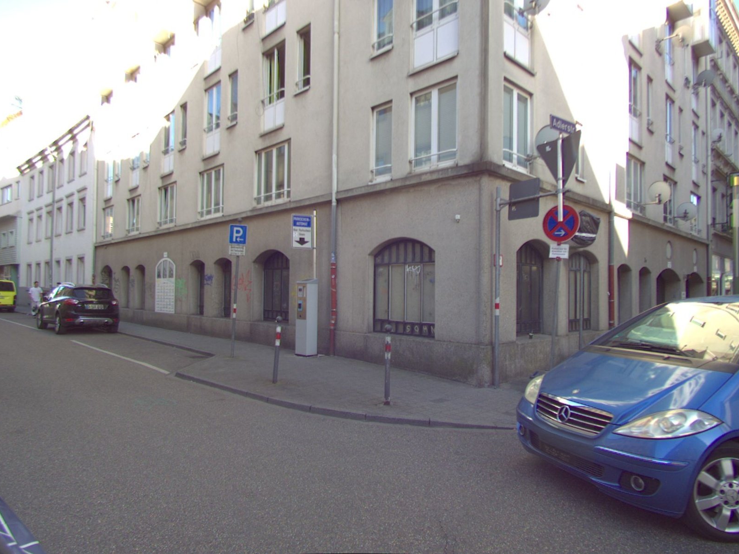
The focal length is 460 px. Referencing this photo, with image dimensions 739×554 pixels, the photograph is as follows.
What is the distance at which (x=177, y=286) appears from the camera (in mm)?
15851

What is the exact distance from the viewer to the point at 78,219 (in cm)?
2461

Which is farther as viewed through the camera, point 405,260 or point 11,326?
point 11,326

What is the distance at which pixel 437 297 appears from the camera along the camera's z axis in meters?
8.61

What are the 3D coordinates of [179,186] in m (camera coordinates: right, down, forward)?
(-6.64, -3.08, 15.94)

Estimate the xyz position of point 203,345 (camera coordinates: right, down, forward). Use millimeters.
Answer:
(-4590, 1833, 12623)

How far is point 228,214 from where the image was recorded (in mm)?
13600

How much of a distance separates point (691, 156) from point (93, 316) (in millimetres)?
21714

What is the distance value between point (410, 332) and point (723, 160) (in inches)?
766

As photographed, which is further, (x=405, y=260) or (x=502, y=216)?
(x=405, y=260)

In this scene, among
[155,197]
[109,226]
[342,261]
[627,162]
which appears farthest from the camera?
[109,226]

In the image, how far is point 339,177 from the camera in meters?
10.2

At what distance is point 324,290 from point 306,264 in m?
0.82

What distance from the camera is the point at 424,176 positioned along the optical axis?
846 centimetres

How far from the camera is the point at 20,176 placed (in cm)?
3342

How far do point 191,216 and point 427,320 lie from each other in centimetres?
995

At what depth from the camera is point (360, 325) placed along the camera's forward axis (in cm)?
967

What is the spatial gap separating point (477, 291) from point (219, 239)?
29.3 feet

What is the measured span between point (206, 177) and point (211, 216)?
1410mm

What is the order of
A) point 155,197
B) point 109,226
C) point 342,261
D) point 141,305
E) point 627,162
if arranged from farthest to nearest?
point 109,226
point 141,305
point 155,197
point 627,162
point 342,261

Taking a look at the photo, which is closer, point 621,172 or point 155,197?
point 621,172

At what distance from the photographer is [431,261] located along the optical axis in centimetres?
875

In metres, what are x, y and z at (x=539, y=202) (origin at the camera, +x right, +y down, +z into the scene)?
(2.62, -1.11, 7.17)
